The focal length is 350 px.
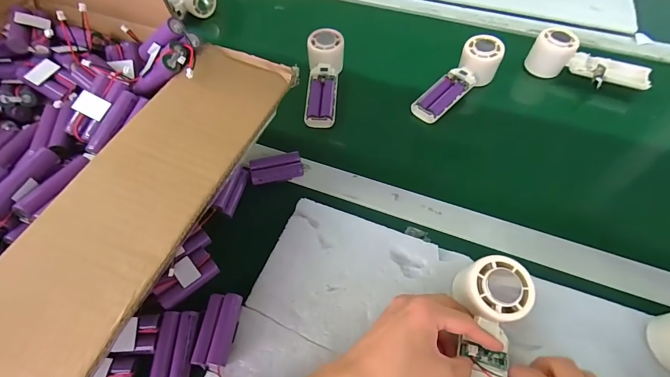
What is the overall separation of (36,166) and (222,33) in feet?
1.683

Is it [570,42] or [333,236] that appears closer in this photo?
[333,236]

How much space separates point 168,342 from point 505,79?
24.78 inches

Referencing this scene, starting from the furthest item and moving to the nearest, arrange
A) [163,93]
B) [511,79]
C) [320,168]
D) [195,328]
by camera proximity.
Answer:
[511,79] → [320,168] → [195,328] → [163,93]

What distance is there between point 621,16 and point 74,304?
87.4 centimetres

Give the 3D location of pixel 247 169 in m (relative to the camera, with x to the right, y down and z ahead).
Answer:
(-0.113, -0.024, 0.445)

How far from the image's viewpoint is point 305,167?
46.7 cm

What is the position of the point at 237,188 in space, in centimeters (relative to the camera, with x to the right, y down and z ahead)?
(-12.1, 0.0, 43.2)

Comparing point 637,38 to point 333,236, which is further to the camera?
point 637,38

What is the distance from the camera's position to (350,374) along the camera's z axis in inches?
10.44

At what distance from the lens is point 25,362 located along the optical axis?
0.190 metres

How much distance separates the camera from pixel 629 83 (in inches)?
21.09

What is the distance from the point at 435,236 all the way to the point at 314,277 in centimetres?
14.9

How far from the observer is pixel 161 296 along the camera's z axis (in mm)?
358

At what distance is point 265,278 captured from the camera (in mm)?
377

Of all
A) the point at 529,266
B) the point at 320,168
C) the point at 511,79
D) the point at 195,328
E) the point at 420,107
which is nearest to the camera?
the point at 195,328

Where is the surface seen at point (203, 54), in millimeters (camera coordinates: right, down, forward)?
(-130, -132, 340)

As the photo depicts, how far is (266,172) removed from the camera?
446 millimetres

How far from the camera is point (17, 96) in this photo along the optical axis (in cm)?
35.7

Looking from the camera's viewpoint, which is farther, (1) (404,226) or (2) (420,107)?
(2) (420,107)

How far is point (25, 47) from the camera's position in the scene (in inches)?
13.93

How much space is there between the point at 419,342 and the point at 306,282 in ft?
0.452

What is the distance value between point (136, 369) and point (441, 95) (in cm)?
49.8
